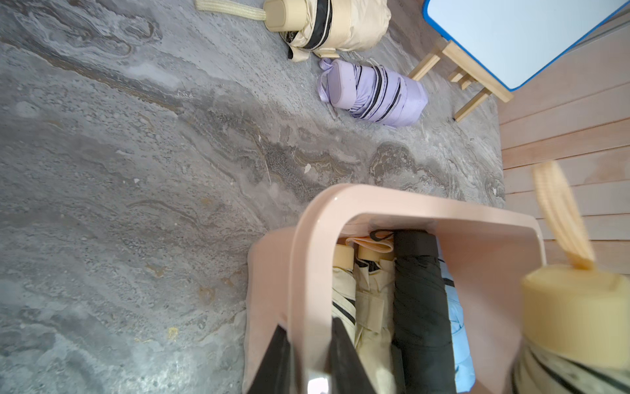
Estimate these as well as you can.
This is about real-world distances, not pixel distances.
The distance separating the spot at (428, 191) and the spot at (483, 332) is roughly 20.2 centimetres.
A straight line from the spot at (191, 313) to the spot at (222, 222) would be 7.1 centimetres long.
distance from the spot at (135, 255) to the spot at (76, 70) is roughly 13.0 centimetres
Measured from the camera, the spot at (76, 70) is 15.6 centimetres away.
Relative to the camera, the spot at (135, 255) sits at a depth of 16.3 centimetres.
